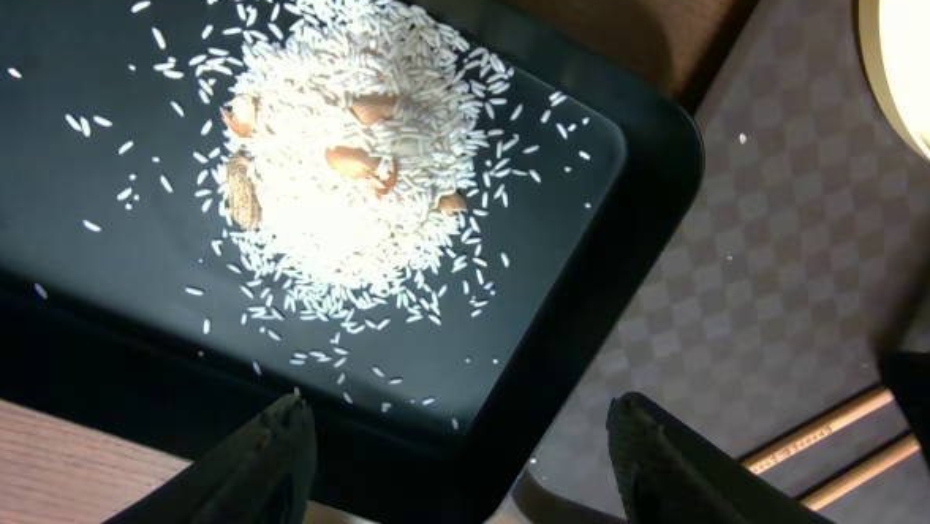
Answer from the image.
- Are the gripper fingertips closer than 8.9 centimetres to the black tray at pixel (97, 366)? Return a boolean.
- false
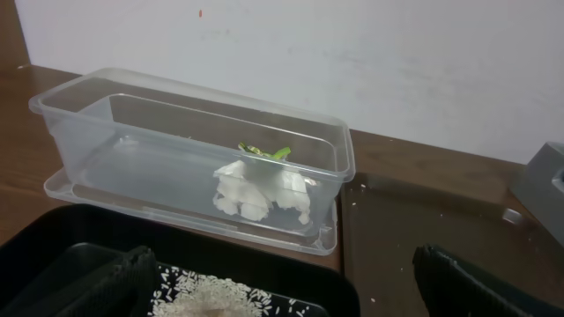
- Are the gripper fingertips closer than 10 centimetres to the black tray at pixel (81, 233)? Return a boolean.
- false
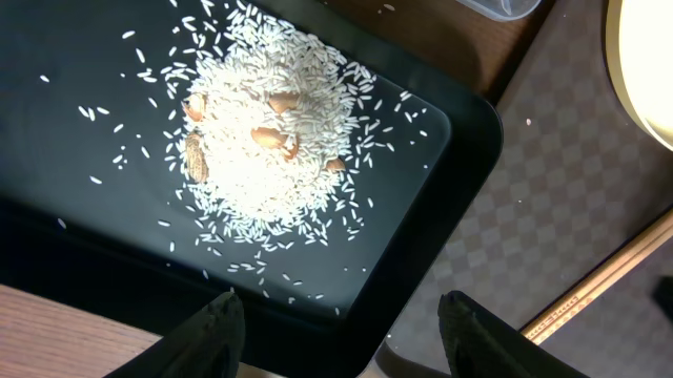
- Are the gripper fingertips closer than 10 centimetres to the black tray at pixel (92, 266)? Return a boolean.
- false
